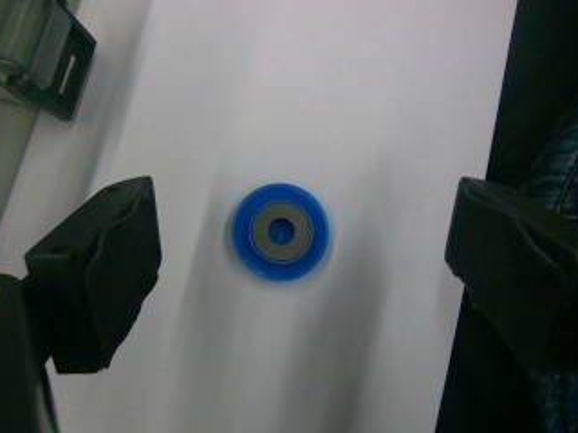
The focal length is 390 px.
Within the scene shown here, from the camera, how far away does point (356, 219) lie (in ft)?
0.423

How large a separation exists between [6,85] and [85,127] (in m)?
0.030

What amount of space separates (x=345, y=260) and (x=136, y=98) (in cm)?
8.6

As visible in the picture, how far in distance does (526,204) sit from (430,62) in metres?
0.076

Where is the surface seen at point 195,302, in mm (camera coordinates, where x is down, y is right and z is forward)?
(26, -29, 120)

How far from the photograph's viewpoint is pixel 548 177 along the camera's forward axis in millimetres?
210

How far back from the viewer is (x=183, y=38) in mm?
129

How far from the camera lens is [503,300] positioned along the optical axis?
3.19 inches

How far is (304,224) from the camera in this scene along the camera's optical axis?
0.120 metres

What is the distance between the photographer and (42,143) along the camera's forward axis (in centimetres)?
12.0

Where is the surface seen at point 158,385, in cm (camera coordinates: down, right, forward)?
(5.1, -3.9, 11.6)

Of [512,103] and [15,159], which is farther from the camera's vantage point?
[512,103]

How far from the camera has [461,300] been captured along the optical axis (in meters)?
0.130

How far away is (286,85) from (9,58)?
7.7 centimetres

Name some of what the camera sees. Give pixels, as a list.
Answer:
- little blue ring [280, 231]

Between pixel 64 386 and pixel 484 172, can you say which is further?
pixel 484 172

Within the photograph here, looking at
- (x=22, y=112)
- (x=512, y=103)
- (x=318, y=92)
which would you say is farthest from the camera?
(x=512, y=103)

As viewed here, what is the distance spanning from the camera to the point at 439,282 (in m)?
0.130
